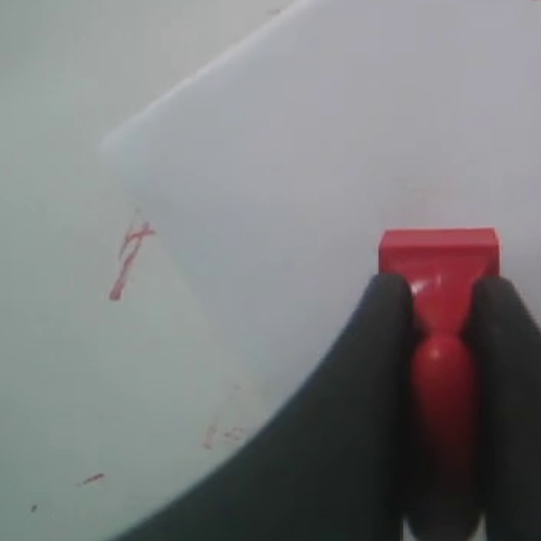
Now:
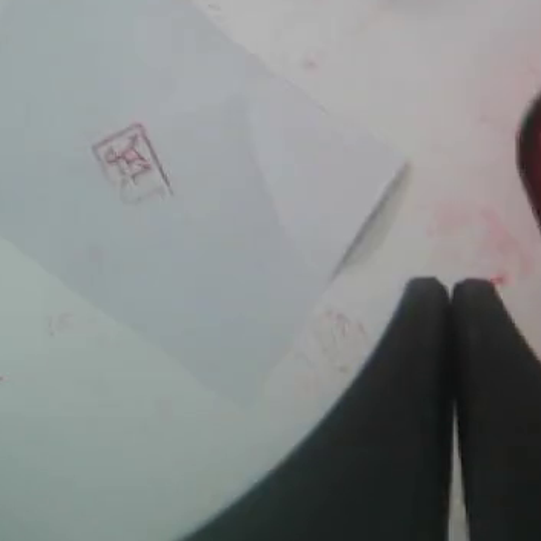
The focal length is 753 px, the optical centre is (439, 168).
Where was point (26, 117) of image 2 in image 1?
[315, 155]
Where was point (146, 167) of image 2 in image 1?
hidden
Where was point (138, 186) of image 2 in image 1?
hidden
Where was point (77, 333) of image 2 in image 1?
hidden
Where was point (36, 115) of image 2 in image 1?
[329, 159]
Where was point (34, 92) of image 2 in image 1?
[341, 128]
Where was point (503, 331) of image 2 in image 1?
on the gripper
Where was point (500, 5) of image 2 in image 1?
out of view
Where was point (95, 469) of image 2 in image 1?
out of view
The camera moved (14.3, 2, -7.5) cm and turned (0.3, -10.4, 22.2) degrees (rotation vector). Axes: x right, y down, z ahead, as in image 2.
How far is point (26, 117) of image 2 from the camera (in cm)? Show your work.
Match in image 1: (315, 155)
Lens distortion: small
Without the rotation = (315, 155) rotated by (-0.3, 10.4, -22.2) degrees = (454, 180)
Disparity in x = 454 - 26 = 428 px
Pixels from centre = 454 - 439 = 15 px
Depth = (focal length · move right - pixels from centre · move ahead) / disparity = (753 · 14.3 - 15 · (-7.5)) / 428 = (10767.9 - (-112.5)) / 428 = 10880.4 / 428 = 25.4 cm
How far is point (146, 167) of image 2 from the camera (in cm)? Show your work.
Match in image 1: hidden, so can't triangulate
Estimated depth ≈ 25.0 cm
